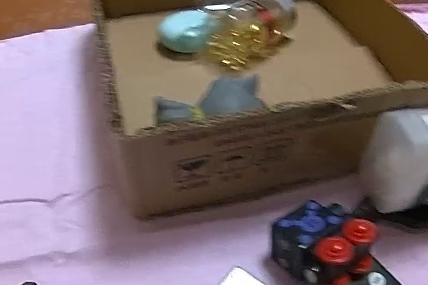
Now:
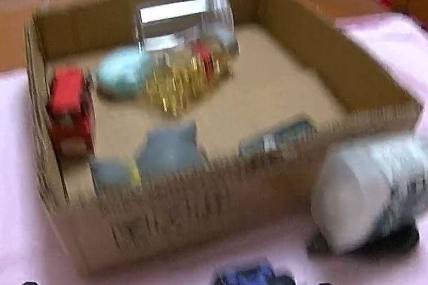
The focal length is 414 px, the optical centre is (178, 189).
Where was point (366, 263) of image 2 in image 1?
[411, 231]
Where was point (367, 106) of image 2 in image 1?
[417, 79]
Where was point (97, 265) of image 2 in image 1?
[152, 208]
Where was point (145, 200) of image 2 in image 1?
[212, 138]
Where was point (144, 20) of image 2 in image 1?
out of view
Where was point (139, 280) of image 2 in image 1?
[193, 224]
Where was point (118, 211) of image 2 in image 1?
[185, 147]
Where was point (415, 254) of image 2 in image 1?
out of view
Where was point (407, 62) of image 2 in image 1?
out of view
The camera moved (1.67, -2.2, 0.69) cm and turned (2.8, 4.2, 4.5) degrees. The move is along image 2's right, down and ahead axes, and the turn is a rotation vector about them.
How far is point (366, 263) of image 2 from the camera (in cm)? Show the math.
In image 1: (411, 231)
Lens distortion: too large to triangulate
Depth ≈ 25.6 cm
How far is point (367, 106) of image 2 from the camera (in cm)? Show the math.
In image 1: (417, 79)
Lens distortion: too large to triangulate
Depth ≈ 30.5 cm
